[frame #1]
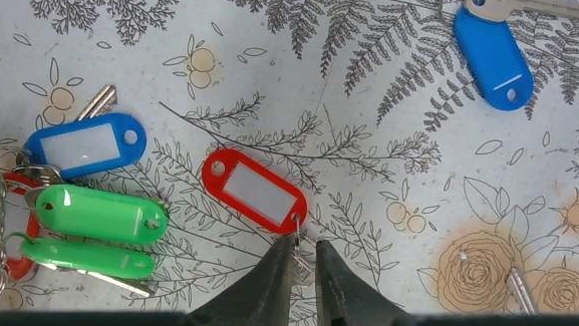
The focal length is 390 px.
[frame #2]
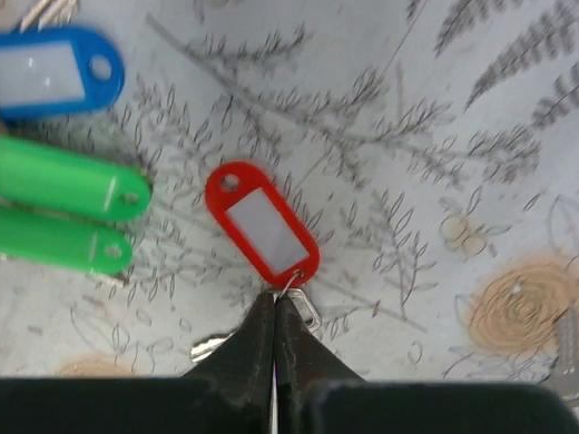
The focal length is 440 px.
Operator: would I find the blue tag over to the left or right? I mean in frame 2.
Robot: left
